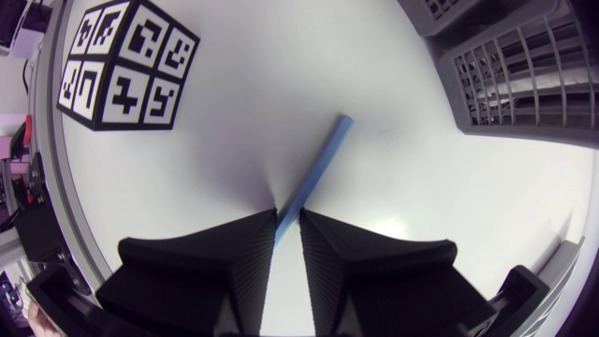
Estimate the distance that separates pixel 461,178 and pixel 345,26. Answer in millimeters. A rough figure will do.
In the real scene, pixel 461,178 and pixel 345,26 are separated by 116 millimetres, point to point.

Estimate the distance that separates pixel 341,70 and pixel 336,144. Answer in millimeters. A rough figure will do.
In the real scene, pixel 341,70 and pixel 336,144 are separated by 40 millimetres, point to point.

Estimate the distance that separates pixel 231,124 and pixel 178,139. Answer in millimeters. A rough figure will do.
In the real scene, pixel 231,124 and pixel 178,139 are separated by 37 millimetres, point to point.

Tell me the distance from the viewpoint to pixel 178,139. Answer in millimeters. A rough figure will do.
Measured from the camera, pixel 178,139 is 117 millimetres away.

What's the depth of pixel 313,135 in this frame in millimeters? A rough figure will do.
The depth of pixel 313,135 is 109 millimetres.

